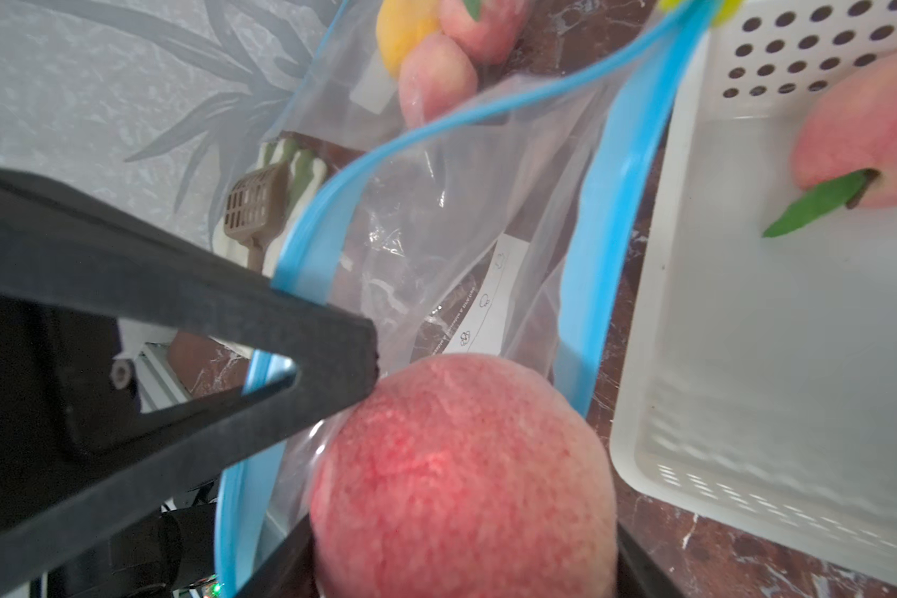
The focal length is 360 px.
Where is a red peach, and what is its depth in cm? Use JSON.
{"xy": [436, 74], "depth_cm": 31.0}
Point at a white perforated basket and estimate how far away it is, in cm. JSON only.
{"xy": [795, 421], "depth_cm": 21.2}
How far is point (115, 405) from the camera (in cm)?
8.2
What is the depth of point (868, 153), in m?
0.18
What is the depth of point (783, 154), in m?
0.24
